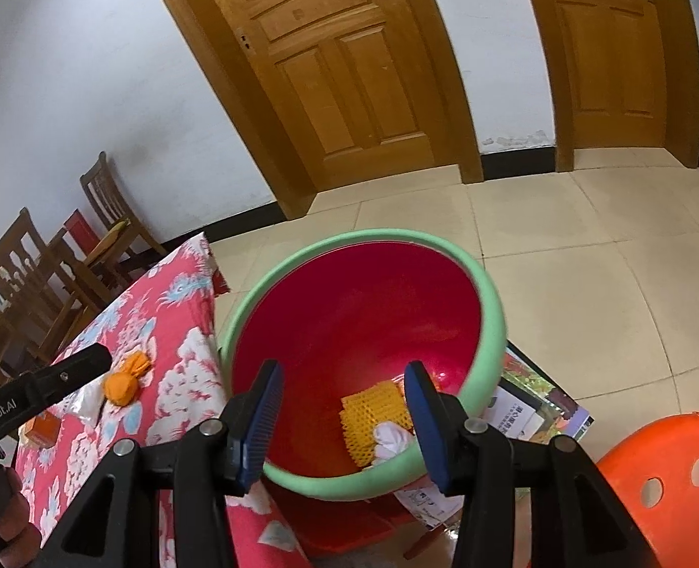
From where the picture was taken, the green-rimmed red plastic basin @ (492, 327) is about 17 centimeters away.
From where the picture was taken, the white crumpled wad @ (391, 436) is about 35 centimeters away.
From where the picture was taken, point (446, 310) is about 32 centimeters away.
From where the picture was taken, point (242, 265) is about 147 centimeters away.
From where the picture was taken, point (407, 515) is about 31 centimeters away.
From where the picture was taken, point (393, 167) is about 147 centimeters away.
